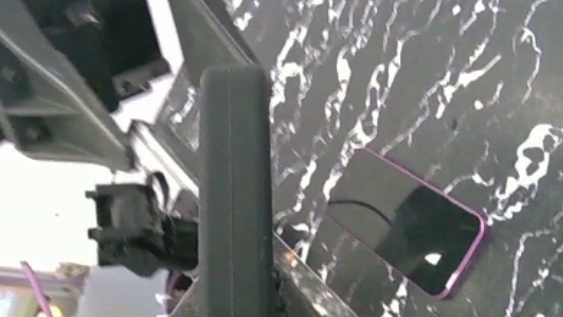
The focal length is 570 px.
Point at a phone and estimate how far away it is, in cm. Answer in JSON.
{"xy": [412, 225], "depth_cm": 45.0}
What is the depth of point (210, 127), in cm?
10.5
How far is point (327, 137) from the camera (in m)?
0.548
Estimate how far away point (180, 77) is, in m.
0.804
